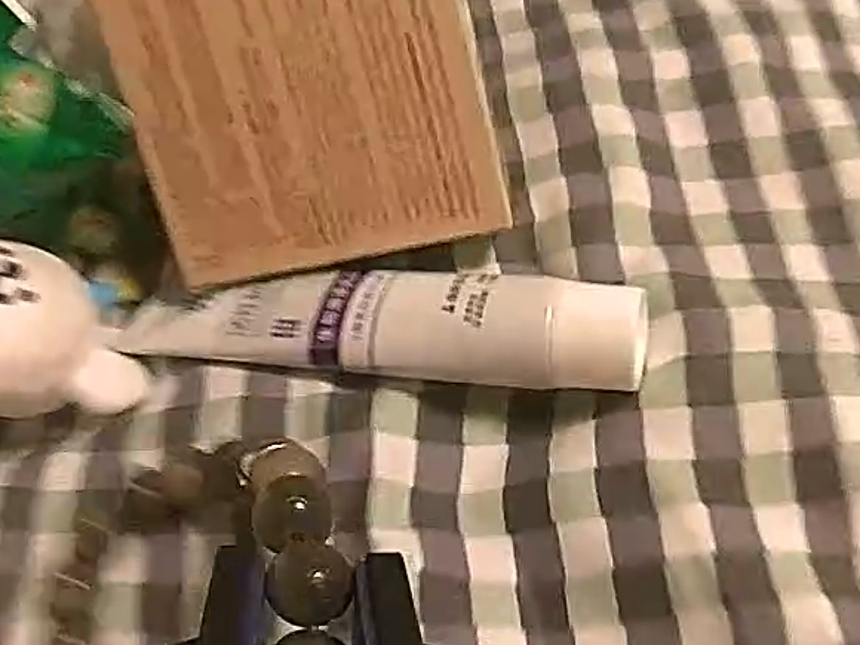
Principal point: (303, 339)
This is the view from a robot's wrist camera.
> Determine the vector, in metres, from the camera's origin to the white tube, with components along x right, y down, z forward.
[0.038, -0.001, 0.162]
